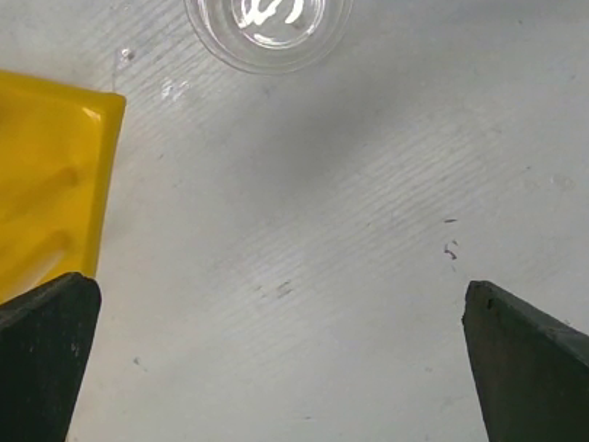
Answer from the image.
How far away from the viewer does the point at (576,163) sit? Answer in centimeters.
Around 29.3 cm.
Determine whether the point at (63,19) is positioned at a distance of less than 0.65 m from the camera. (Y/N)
Y.
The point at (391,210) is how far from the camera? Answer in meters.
Around 0.301 m.
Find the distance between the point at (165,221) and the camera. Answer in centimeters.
Around 30.4 cm.
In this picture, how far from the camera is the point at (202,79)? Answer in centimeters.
Around 28.5 cm.
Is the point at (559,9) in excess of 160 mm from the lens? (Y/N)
Y.
